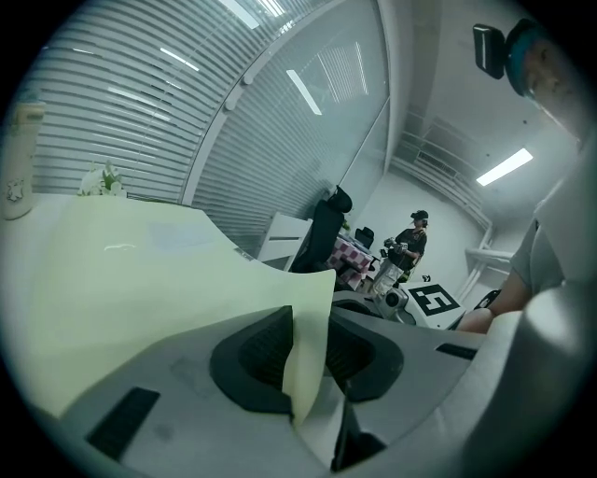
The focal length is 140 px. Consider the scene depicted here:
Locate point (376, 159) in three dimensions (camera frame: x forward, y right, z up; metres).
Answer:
(1.794, 1.104, 1.162)

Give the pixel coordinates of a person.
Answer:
(410, 247)

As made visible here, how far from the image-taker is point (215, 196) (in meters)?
0.454

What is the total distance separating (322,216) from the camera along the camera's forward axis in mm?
1085

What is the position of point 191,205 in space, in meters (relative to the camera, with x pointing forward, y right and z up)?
(0.393, -0.367, 0.105)

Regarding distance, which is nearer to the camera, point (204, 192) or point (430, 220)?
point (204, 192)

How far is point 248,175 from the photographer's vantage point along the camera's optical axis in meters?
0.515

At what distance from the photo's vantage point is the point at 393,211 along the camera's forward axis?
2.967m

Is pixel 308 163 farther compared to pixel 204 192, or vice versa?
pixel 308 163

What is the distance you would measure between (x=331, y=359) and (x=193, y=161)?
518mm

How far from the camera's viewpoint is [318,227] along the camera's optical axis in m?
1.081

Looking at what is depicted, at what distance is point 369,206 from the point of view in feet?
10.411

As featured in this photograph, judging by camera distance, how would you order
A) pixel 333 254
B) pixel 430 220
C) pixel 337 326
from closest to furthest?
1. pixel 337 326
2. pixel 333 254
3. pixel 430 220

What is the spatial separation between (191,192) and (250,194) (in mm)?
254

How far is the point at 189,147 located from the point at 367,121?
1.380 metres

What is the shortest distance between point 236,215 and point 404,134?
12.140 ft

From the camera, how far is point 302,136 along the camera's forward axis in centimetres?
60.2

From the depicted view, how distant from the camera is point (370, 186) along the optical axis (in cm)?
245.6
